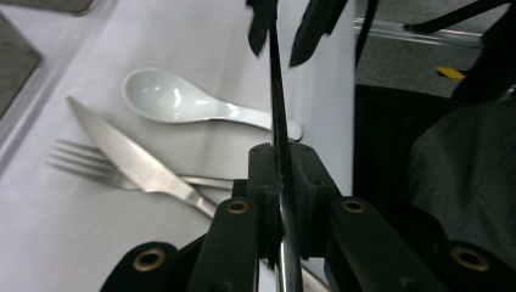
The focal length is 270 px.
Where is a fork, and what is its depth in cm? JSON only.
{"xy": [79, 159], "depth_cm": 18.9}
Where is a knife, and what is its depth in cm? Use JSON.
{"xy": [136, 163], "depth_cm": 17.9}
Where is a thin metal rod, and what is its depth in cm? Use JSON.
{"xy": [289, 262], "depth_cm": 7.3}
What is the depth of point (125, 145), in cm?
18.3
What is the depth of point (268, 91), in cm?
21.8
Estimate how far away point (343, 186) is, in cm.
18.6
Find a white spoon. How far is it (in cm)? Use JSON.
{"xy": [162, 96], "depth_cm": 19.7}
